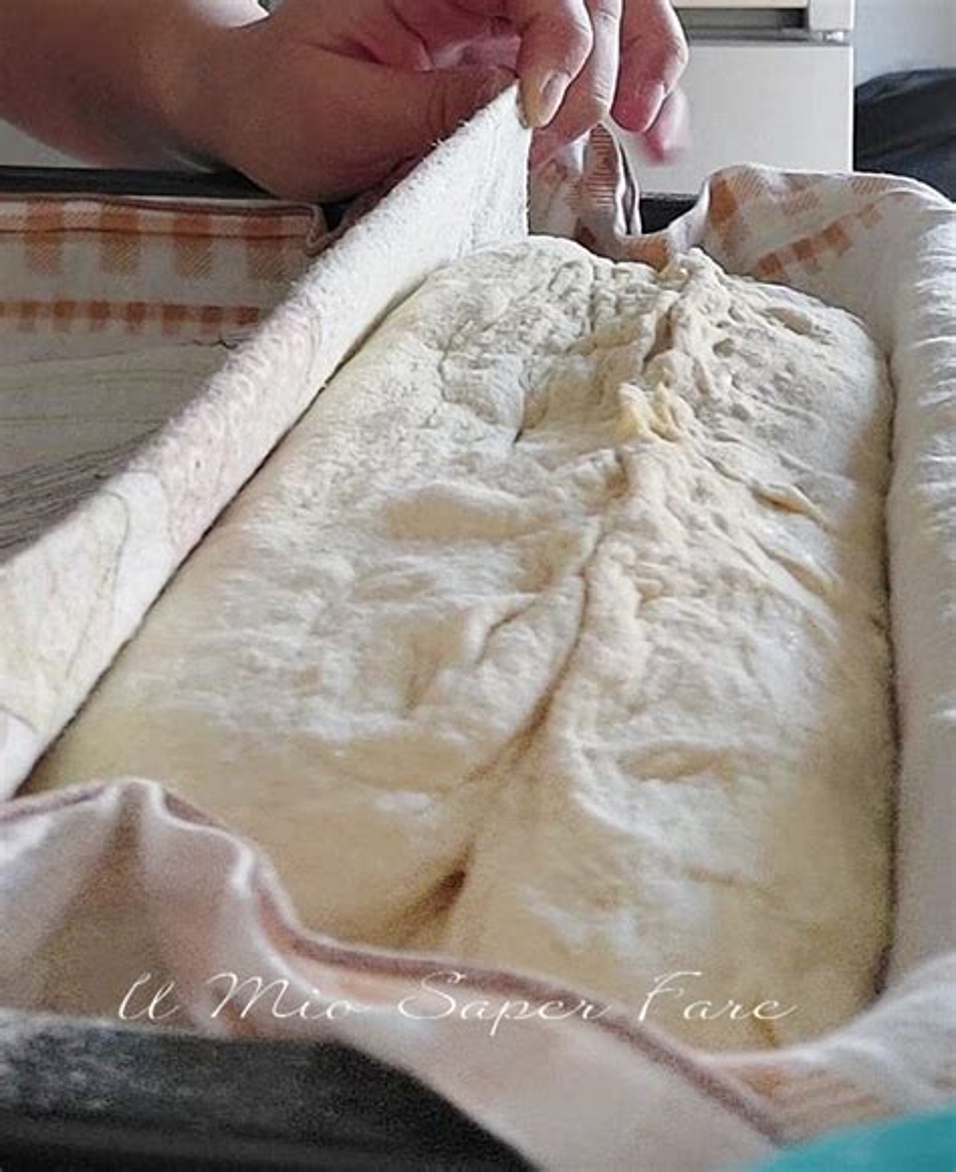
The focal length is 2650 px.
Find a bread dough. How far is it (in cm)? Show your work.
Location: (559, 640)
Endpoints: (130, 646), (886, 640)
Size in pixels = √((886 − 130)² + (646 − 640)²) = 756 px
Physical size ≈ 18.0 cm
Depth = focal length × physical size / size in pixels = 2650 × 18.0 / 756 = 63.1 cm
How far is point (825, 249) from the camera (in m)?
0.918
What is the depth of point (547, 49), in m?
0.900
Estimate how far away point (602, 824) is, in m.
0.587
